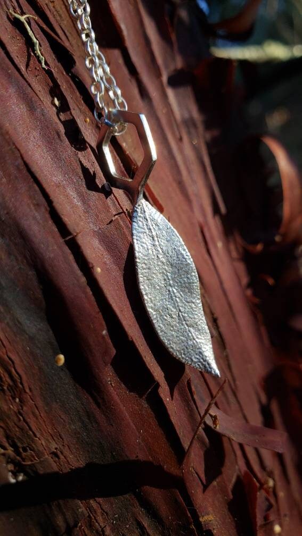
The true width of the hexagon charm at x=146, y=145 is 0.009 metres.
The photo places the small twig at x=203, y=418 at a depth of 0.106 metres.
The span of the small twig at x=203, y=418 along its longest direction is 0.017 metres.
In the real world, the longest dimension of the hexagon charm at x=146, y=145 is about 0.016 metres.
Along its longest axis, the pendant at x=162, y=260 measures 0.044 metres.
